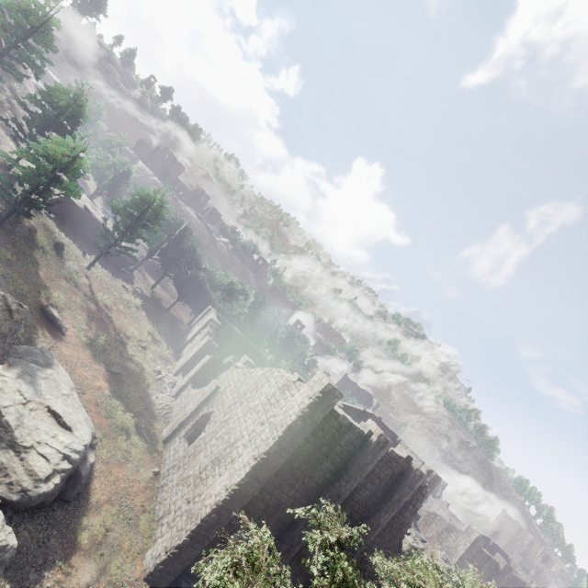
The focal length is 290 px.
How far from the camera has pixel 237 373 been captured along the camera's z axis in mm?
22594

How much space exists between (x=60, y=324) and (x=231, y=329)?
2379cm

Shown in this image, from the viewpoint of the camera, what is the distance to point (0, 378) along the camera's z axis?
13.0 m

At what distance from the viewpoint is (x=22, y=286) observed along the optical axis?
19.7 metres

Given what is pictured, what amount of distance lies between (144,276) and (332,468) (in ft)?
162

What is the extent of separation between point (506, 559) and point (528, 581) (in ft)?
10.7

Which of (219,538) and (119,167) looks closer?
(219,538)

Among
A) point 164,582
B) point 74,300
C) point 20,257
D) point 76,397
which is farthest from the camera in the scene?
point 74,300

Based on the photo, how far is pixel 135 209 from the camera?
30109 mm

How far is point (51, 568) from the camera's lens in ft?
36.8

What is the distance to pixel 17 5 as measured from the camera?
30.4m

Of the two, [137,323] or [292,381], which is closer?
[292,381]

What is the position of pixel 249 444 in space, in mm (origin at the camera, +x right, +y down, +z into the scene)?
(-2425, 8175, 16000)

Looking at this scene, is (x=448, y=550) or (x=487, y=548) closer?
(x=448, y=550)

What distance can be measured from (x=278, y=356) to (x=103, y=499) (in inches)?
2246

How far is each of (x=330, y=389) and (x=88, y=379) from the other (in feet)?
56.1

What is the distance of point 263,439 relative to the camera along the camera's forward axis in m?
15.0

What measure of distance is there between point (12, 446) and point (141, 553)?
8.36 metres

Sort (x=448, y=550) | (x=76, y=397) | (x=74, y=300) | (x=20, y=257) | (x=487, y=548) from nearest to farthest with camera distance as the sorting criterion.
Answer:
1. (x=76, y=397)
2. (x=20, y=257)
3. (x=74, y=300)
4. (x=448, y=550)
5. (x=487, y=548)

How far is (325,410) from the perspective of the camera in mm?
14859

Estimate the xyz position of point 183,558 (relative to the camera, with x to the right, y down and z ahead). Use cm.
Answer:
(-534, 1273, 1417)

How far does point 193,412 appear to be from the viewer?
22672 mm

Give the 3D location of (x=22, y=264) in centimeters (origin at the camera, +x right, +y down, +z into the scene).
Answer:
(-1990, -219, 2155)
